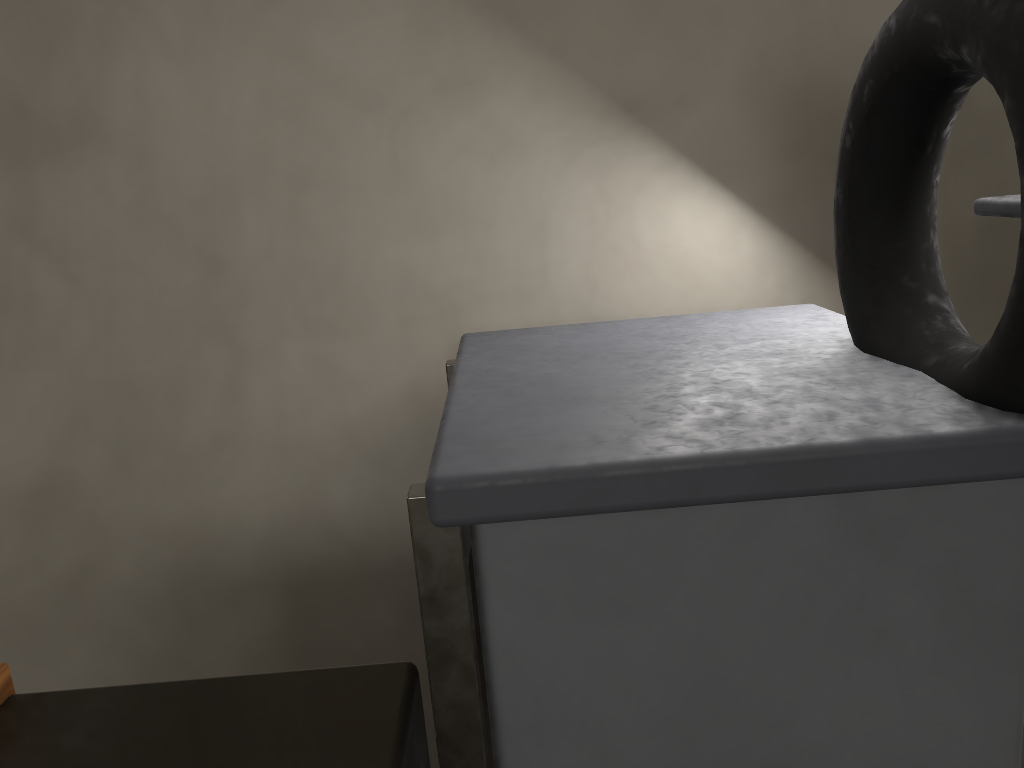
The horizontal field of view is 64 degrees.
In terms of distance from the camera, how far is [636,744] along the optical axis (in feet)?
4.480

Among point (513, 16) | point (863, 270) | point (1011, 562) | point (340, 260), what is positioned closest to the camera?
point (1011, 562)

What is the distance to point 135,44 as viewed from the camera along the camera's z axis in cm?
226.3

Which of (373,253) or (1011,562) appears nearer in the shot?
(1011,562)

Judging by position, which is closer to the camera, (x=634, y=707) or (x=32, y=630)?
(x=634, y=707)

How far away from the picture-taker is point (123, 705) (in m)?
1.252

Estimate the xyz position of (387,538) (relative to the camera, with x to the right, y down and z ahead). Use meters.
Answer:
(-0.396, 0.491, 2.615)

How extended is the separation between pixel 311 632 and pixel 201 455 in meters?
0.680

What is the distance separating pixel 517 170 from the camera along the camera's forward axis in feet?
7.738

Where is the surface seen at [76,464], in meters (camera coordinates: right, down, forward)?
(-1.345, 0.249, 2.541)

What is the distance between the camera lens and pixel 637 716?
1353 mm

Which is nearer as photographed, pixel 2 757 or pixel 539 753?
pixel 2 757

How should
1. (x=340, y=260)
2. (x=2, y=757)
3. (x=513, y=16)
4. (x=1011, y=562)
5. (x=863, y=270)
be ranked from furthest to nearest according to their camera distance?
(x=340, y=260), (x=513, y=16), (x=863, y=270), (x=1011, y=562), (x=2, y=757)

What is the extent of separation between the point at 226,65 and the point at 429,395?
108.9cm

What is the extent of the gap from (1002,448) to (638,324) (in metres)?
1.132

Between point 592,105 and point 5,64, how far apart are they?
1.628 meters

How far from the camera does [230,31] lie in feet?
7.414

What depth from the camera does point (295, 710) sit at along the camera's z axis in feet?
3.947

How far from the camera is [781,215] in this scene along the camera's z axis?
240.0 cm

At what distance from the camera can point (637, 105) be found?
7.620ft

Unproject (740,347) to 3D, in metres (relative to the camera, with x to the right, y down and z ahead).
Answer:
(0.503, -0.080, 1.811)

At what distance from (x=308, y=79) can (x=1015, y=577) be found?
2043mm

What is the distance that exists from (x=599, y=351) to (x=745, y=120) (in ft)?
3.042
